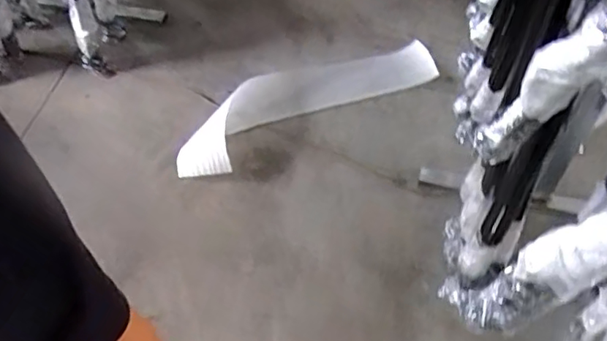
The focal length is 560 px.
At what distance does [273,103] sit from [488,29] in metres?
0.666

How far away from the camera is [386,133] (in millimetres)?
1689

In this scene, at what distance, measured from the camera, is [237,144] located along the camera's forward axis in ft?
5.194

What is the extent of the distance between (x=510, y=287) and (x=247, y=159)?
1.031 m

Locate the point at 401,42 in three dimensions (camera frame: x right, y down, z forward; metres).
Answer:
(0.316, -0.413, 1.804)

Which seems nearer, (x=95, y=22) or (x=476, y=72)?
(x=476, y=72)

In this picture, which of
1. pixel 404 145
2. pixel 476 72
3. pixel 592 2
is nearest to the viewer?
pixel 592 2

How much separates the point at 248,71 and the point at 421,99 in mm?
557

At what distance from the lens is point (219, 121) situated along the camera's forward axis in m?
1.643

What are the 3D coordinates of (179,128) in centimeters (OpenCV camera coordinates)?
(-37.3, -12.6, 167.6)

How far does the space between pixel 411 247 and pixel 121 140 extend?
2.912ft

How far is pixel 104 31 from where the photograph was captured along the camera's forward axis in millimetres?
1819

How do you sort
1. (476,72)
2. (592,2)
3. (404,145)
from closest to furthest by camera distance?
(592,2), (476,72), (404,145)

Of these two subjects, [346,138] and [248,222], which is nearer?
[248,222]

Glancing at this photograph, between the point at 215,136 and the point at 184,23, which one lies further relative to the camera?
the point at 184,23

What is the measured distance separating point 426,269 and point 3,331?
124.7 cm

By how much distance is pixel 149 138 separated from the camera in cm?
166.7

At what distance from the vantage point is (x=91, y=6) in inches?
67.72

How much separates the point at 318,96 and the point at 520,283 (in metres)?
1.205

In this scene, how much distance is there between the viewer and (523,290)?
2.022ft

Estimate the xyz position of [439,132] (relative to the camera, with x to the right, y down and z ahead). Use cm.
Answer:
(40.3, -11.4, 165.7)

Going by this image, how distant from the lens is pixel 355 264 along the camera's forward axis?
1443 millimetres

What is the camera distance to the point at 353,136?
1.707 m
